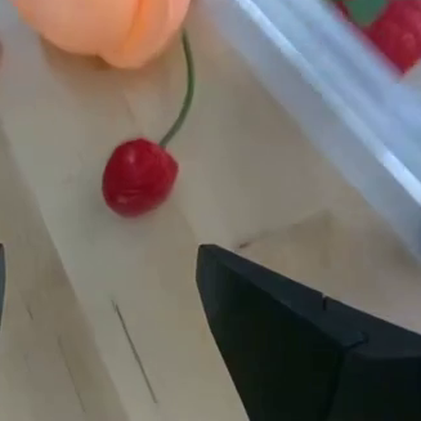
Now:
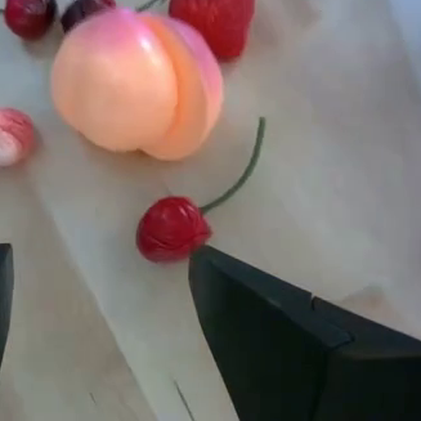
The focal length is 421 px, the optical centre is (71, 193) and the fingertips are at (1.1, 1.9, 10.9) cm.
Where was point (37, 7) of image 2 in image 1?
out of view
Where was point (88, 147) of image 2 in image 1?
[45, 47]
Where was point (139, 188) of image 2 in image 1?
[97, 99]
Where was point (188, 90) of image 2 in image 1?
out of view
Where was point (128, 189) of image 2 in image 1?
[85, 99]
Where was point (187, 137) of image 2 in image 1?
[146, 42]
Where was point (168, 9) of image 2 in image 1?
out of view
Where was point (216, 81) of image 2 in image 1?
out of view
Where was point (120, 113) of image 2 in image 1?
[79, 11]
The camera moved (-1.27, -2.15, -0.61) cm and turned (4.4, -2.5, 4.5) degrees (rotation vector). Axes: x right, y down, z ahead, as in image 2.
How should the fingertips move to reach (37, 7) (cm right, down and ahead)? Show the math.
Same point in image 1: out of view, so can't triangulate
Depth: about 17.9 cm
Right of the camera = (x - centre x) * depth / focal length = (37 - 71) * 17.9 / 421 = -1.4 cm
Down from the camera = (y - centre y) * depth / focal length = (7 - 193) * 17.9 / 421 = -7.9 cm
Offset = (right, down, depth) - fingertips = (-1.4, -7.9, 17.9) - (1.1, 1.9, 10.9) = (-2.5, -9.8, 7.0) cm
Between the fingers? no
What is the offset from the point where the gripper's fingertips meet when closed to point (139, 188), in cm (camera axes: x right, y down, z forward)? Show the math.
Same point in image 1: (97, 99)
Lens distortion: small
Corrected for the turn = (97, 99) rotated by (-4.4, 2.5, -4.5) degrees = (109, 130)
Parallax in y = 130 - 188 = -58 px
Pixels from centre = 130 - 193 = -63 px
Depth = (focal length * move down - pixels from centre * move ahead) / parallax = (421 * (-2.15) - (-63) * (-0.61)) / (-58) = (-905.15 - 38.43) / (-58) = -943.58 / (-58) = 16.3 cm
Right of the camera = (x - centre x) * depth / focal length = (139 - 71) * 16.3 / 421 = 2.6 cm
Down from the camera = (y - centre y) * depth / focal length = (188 - 193) * 16.3 / 421 = -0.2 cm
Offset = (right, down, depth) - fingertips = (2.6, -0.2, 16.3) - (1.1, 1.9, 10.9) = (1.5, -2.1, 5.4) cm
Between the fingers? no
